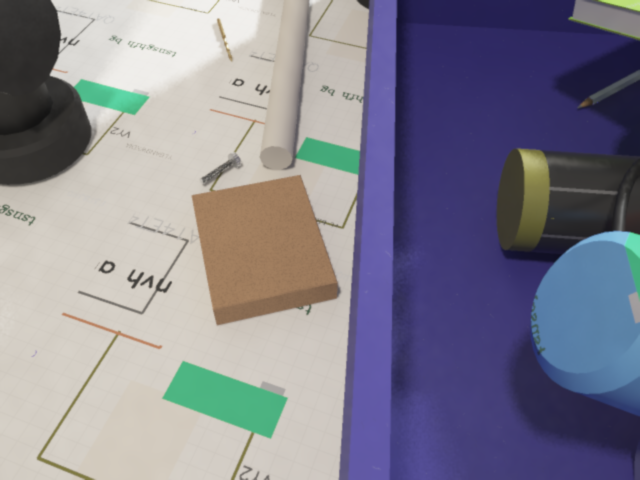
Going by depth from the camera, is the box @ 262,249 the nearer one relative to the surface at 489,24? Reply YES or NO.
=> YES.
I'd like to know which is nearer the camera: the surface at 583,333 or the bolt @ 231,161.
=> The surface at 583,333.
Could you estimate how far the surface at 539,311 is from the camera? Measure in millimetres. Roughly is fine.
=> About 250 mm.
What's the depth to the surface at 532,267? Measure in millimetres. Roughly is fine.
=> About 412 mm.
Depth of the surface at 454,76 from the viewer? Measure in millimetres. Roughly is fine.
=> About 539 mm.
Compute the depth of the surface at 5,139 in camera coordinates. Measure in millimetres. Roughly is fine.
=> About 437 mm.
